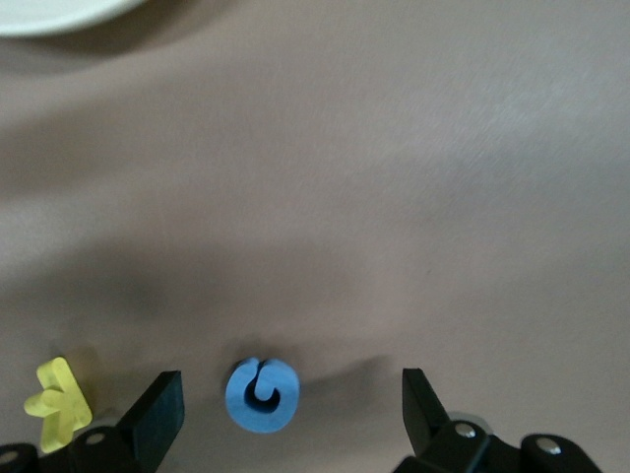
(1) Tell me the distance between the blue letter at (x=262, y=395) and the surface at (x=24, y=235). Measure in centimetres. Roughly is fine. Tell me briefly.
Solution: About 13 centimetres apart.
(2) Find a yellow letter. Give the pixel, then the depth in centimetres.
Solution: (x=61, y=403), 16 centimetres
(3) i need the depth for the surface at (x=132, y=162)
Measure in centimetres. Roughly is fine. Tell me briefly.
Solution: It's 16 centimetres away.
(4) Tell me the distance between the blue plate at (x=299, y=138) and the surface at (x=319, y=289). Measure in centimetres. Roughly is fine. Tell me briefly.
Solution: I don't see a blue plate.
